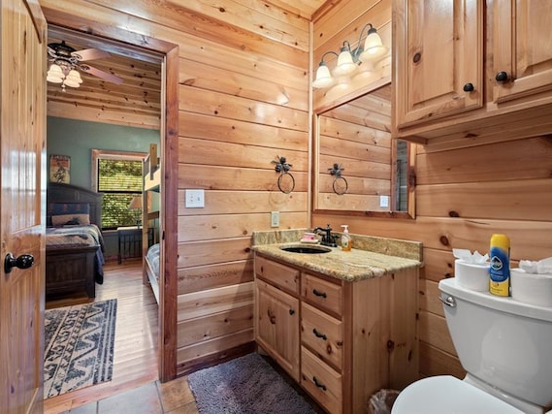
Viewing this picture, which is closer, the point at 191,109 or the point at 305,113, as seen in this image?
the point at 191,109

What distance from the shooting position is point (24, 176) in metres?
1.14

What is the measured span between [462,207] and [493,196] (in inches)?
5.3

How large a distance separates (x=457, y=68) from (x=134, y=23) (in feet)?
5.74

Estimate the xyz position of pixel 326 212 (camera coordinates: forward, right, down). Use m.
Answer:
(2.17, 0.40, 0.05)

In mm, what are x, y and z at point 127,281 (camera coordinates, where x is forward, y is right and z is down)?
(3926, -2153, 1084)

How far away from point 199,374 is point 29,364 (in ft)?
2.96

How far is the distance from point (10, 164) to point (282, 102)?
172cm

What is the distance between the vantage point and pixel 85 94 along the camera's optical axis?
14.6 ft

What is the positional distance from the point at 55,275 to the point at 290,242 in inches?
108

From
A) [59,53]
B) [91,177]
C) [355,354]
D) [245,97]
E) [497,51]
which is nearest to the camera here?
[497,51]

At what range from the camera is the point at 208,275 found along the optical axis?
1875 millimetres

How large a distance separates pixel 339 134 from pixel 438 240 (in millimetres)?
1074

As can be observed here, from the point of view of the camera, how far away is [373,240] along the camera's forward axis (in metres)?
1.75

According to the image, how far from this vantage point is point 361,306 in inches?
48.3

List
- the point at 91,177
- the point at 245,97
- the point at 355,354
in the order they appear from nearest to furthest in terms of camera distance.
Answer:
the point at 355,354 < the point at 245,97 < the point at 91,177

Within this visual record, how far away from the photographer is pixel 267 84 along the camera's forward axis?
83.0 inches

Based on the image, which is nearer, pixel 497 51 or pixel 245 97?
pixel 497 51

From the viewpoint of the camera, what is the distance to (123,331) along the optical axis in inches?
95.2

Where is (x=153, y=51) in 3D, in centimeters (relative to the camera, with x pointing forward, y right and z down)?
(170, -77, -97)

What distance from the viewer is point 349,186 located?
79.6 inches

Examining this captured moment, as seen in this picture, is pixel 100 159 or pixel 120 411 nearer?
pixel 120 411

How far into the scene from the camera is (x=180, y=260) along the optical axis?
1.77 m
